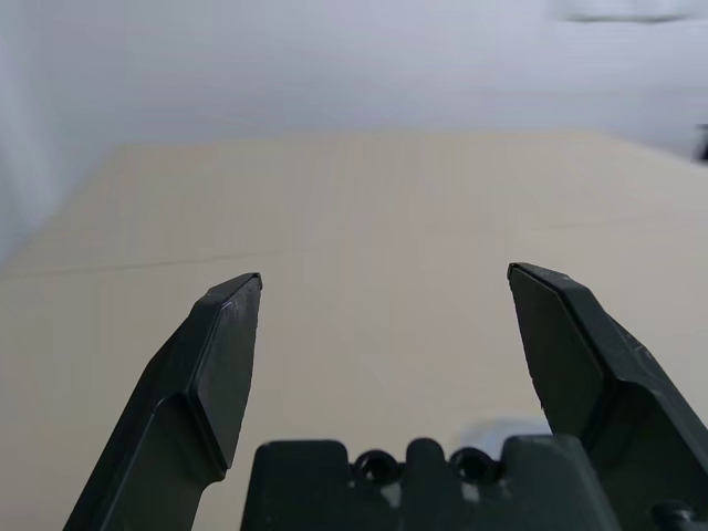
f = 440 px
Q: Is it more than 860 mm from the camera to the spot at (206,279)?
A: No.
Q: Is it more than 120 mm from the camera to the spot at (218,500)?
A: Yes.
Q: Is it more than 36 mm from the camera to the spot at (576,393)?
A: Yes.
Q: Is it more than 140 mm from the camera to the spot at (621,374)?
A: No.
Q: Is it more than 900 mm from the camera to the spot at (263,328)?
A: No.
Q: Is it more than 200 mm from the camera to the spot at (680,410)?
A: No.
